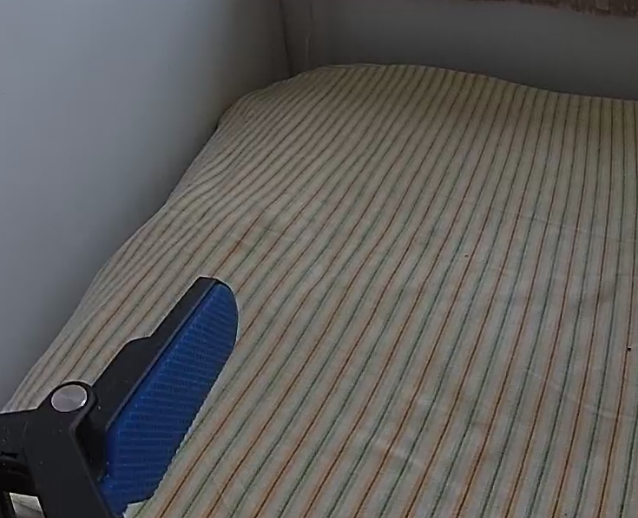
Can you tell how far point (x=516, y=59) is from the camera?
around 44.5 centimeters
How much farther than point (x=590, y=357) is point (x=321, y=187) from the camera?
around 12.1 centimeters
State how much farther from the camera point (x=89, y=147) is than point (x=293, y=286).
around 5.4 centimeters
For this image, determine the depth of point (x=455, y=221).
around 31.4 centimeters
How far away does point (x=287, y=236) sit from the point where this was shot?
around 32.5 centimeters
